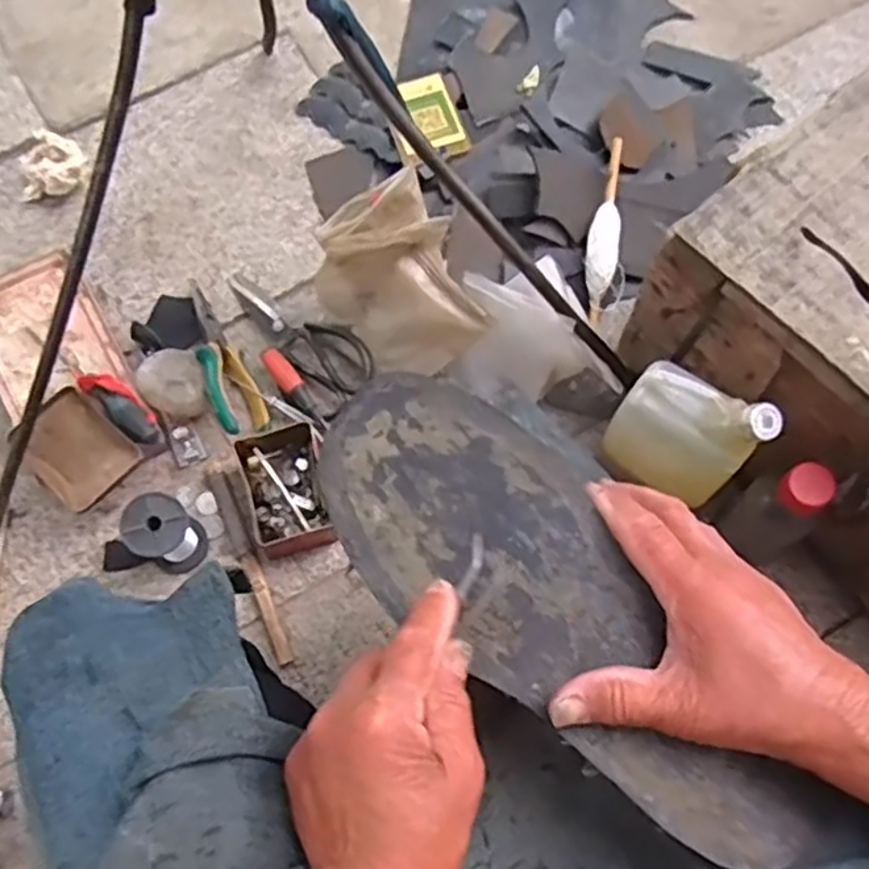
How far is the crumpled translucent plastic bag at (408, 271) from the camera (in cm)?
77.8
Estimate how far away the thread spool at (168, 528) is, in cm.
74.8
